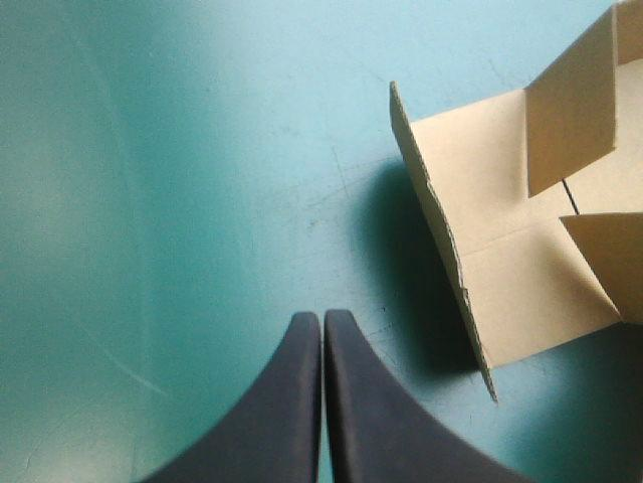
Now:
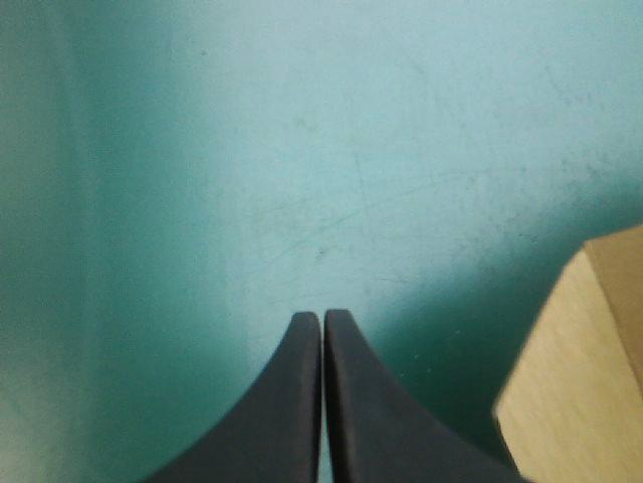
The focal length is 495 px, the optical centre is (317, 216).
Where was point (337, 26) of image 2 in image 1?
[310, 54]
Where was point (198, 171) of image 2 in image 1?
[212, 174]
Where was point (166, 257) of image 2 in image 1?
[194, 238]
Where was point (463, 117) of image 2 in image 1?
[419, 107]
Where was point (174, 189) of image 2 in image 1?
[196, 189]
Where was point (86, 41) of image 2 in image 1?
[125, 93]
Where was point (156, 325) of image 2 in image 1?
[190, 287]
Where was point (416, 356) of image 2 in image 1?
[395, 295]
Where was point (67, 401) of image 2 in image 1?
[132, 344]
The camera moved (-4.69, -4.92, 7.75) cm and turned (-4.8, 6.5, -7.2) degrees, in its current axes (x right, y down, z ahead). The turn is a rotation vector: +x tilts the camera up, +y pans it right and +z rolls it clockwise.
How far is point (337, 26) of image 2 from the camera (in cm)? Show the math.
Same point in image 1: (310, 54)
Lens distortion: small
With the camera's turn undone = (310, 54) rotated by (4.8, -6.5, 7.2) degrees = (276, 2)
Disparity in x = 276 - 337 = -61 px
Pixels from centre = 276 - 317 = -41 px
Depth = (focal length · move right - pixels from centre · move ahead) / disparity = (495 · (-4.69) - (-41) · 7.75) / (-61) = (-2321.55 - (-317.75)) / (-61) = -2003.8 / (-61) = 32.8 cm
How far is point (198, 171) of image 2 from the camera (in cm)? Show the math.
Same point in image 1: (212, 174)
Lens distortion: small
With the camera's turn undone = (212, 174) rotated by (4.8, -6.5, 7.2) degrees = (159, 113)
Disparity in y = 113 - 171 = -58 px
Pixels from centre = 113 - 216 = -103 px
Depth = (focal length · move down - pixels from centre · move ahead) / disparity = (495 · (-4.92) - (-103) · 7.75) / (-58) = (-2435.4 - (-798.25)) / (-58) = -1637.15 / (-58) = 28.2 cm
